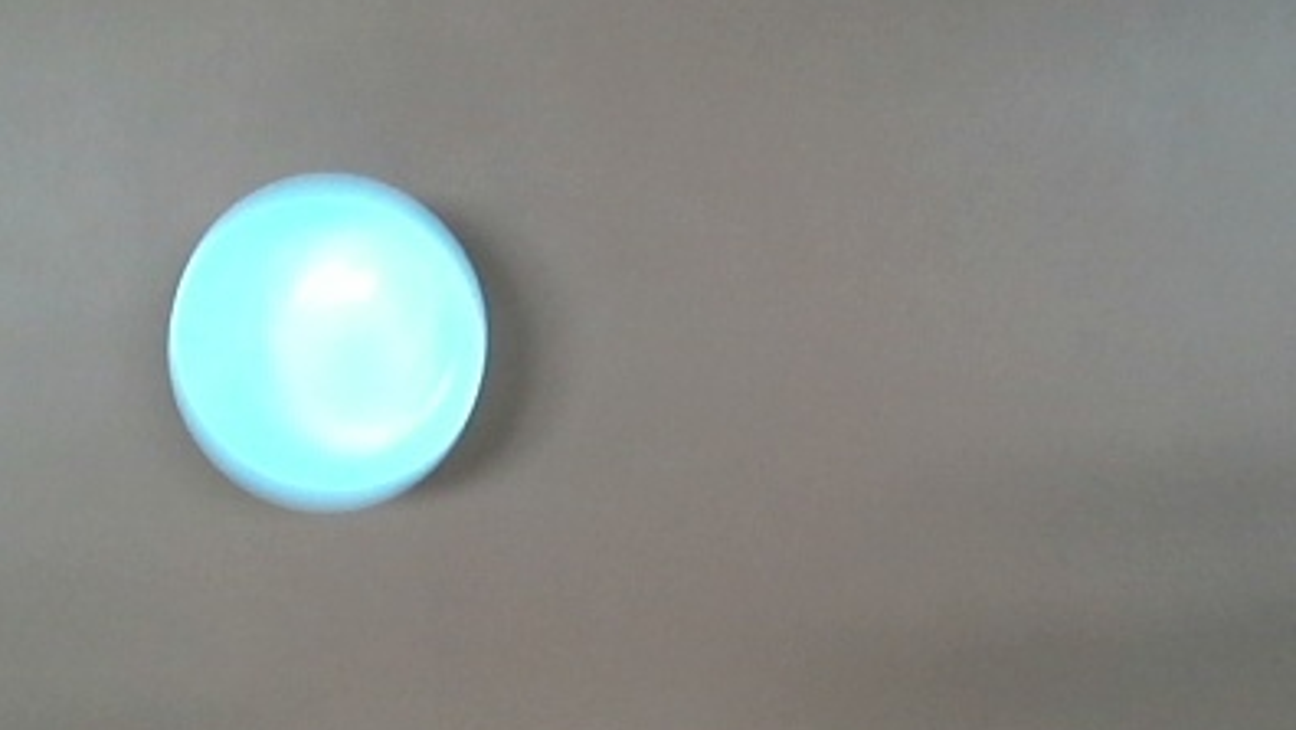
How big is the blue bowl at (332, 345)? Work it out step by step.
Real span: about 13.0 cm
Edges: (328, 175), (328, 509)
Span in the image = 509 - 175 = 334 px
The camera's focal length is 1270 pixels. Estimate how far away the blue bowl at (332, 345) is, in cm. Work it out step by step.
Distance from the camera = focal length * real span / span in the image = 1270 * 13.0 / 334 = 49.4 cm
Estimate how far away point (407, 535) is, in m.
0.523
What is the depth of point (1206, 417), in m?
0.499
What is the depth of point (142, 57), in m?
0.511
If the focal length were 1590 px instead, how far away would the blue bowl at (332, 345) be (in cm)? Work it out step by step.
Distance from the camera = focal length * real span / span in the image = 1590 * 13.0 / 334 = 61.9 cm
